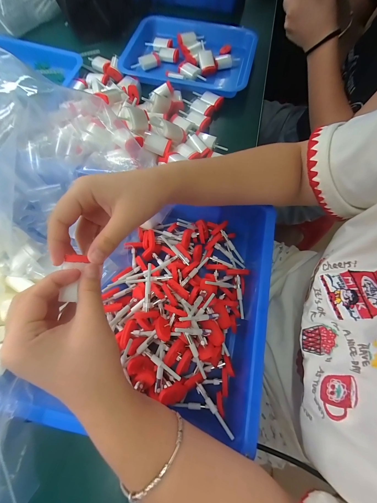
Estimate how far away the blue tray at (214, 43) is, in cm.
46.1
